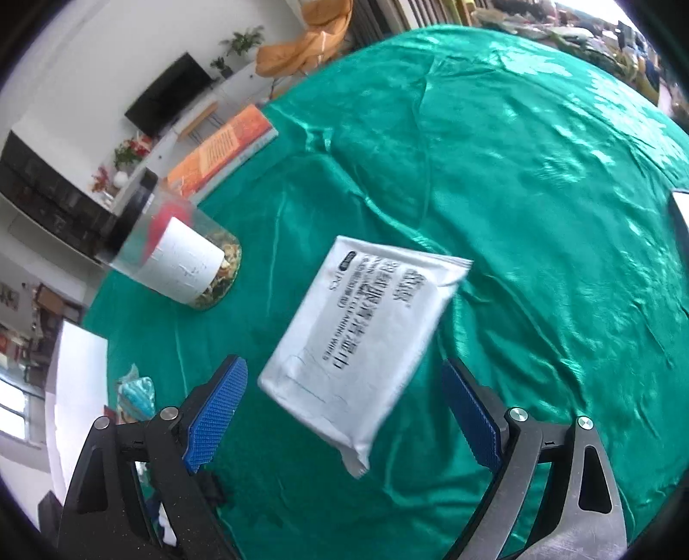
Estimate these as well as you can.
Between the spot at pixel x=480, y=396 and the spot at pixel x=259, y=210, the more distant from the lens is the spot at pixel x=259, y=210.
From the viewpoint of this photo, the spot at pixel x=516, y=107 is 0.152 metres away.
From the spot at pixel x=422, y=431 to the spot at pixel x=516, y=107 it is 0.250 metres.
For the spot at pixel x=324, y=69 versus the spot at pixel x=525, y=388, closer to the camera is the spot at pixel x=525, y=388.
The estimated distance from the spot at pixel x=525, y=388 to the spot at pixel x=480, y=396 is 0.035 metres.
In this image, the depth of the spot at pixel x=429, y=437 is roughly 0.099 metres.
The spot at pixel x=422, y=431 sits 0.102 metres from the camera.
